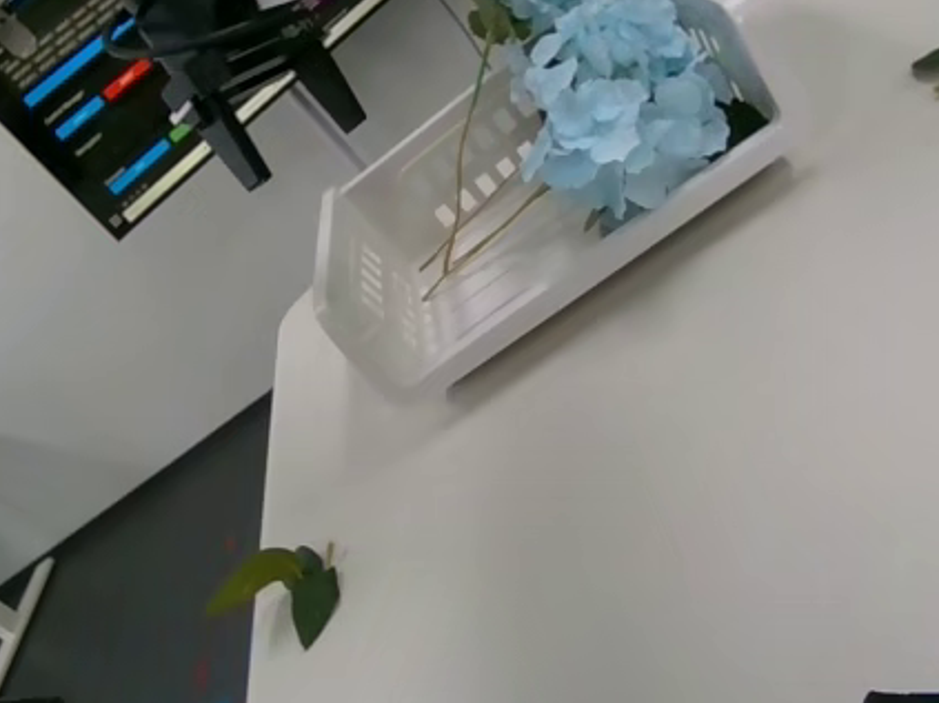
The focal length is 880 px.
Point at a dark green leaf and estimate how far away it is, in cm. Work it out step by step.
Pixel: (311, 602)
Edges: (315, 575), (315, 642)
Apparent size = 642 - 575 = 67 px
Actual size: about 4.3 cm
Depth = focal length * actual size / apparent size = 880 * 4.3 / 67 = 56.5 cm
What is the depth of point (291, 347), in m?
0.959
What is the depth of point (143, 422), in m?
2.827
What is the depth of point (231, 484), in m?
2.584
